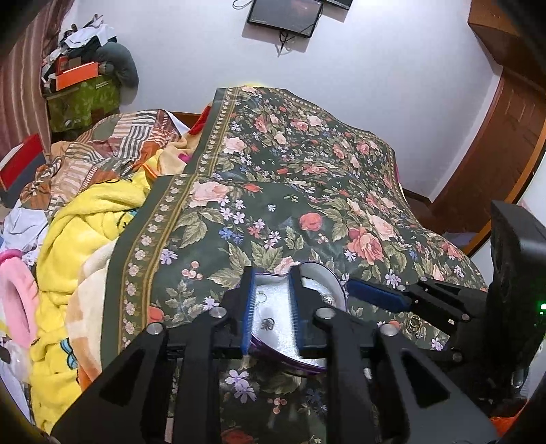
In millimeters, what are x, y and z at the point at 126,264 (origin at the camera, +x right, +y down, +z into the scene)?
(-140, 43, 161)

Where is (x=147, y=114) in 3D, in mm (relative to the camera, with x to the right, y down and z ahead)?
(-534, -444, 688)

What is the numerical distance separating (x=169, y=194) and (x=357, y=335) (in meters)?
0.257

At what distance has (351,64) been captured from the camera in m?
1.053

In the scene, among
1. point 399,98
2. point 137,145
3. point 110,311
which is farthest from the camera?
point 399,98

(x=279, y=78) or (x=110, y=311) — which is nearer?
(x=110, y=311)

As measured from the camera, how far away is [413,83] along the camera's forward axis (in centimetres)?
109.1

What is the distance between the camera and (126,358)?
4.7 cm

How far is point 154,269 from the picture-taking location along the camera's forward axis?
0.165 metres

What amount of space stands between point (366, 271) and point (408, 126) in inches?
69.40

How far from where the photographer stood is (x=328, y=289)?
17.8 cm

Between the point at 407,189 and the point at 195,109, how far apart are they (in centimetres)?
212.7

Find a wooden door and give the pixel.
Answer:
(494, 154)

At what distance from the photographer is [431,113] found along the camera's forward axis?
4.107 ft

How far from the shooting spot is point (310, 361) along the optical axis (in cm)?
12.3

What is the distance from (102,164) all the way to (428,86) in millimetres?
2090

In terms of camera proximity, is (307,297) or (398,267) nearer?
(307,297)

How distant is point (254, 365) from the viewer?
13.7 centimetres
